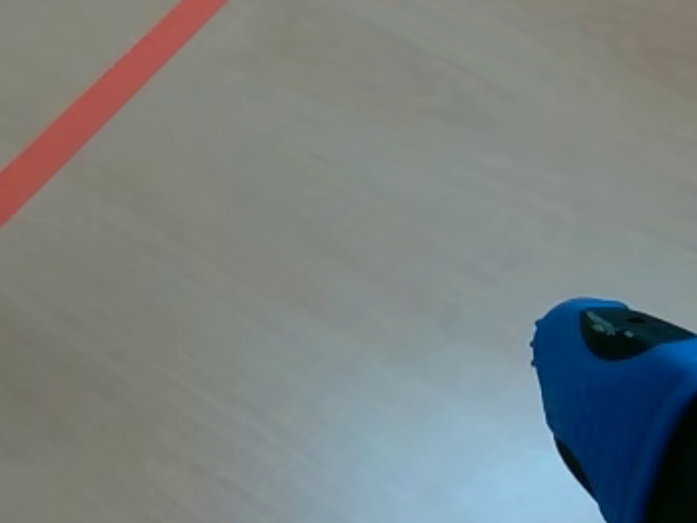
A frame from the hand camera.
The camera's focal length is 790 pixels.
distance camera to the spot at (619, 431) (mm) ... 100
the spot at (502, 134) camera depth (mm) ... 415
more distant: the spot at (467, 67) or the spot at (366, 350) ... spot at (467, 67)
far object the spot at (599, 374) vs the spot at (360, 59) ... spot at (360, 59)
